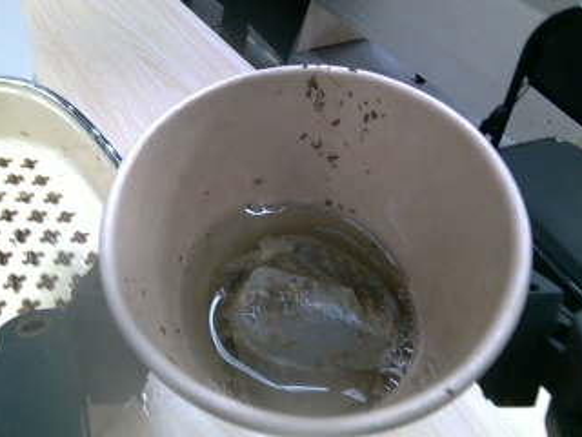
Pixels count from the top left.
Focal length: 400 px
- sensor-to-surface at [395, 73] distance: 1.98 m.
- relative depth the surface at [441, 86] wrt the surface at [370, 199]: 1.36 m.
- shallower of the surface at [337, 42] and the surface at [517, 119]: The surface at [517, 119].
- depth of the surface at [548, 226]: 0.78 m.
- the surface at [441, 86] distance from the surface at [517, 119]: 0.30 m.
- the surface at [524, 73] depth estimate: 0.77 m.
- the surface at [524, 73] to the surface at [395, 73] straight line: 1.29 m.
